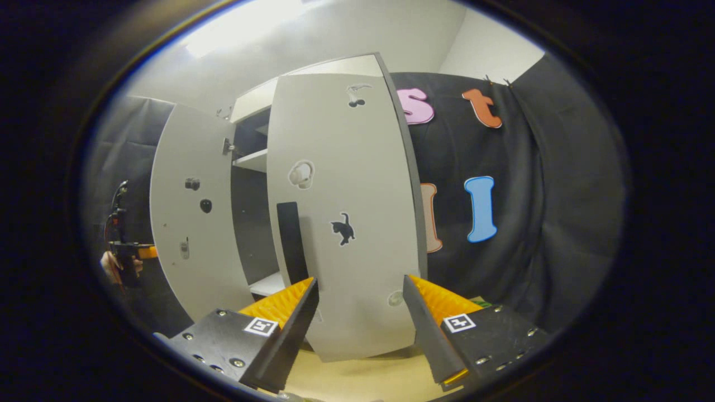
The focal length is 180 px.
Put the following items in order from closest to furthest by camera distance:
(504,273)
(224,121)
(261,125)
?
(224,121) → (261,125) → (504,273)

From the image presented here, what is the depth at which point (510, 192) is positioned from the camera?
2.136 ft

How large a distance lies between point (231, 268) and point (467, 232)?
926 mm

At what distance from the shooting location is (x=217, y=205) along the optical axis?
0.381 metres

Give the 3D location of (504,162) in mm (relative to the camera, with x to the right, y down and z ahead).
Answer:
(728, -241, 649)

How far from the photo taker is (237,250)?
0.433m

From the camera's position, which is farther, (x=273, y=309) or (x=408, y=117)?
(x=408, y=117)

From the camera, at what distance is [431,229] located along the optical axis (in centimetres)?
74.2

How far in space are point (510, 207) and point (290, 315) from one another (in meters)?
0.983

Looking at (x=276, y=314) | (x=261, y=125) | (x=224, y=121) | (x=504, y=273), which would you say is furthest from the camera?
(x=504, y=273)

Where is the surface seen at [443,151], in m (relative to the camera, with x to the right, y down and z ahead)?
(0.382, -0.278, 0.709)

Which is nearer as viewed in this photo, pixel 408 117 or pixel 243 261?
pixel 243 261

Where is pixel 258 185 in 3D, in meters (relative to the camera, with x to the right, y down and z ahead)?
(-0.379, -0.087, 0.599)

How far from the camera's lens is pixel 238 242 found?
0.451 meters

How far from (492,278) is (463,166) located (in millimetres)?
679

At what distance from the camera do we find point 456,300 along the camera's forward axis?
0.317 feet

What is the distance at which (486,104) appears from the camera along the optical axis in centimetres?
64.4

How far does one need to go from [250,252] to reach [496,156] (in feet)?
3.754

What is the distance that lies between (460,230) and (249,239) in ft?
2.804

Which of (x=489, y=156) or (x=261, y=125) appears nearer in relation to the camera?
(x=261, y=125)

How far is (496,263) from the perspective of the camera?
2.211 feet

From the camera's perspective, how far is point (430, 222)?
2.431 ft

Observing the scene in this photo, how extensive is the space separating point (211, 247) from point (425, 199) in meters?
0.796
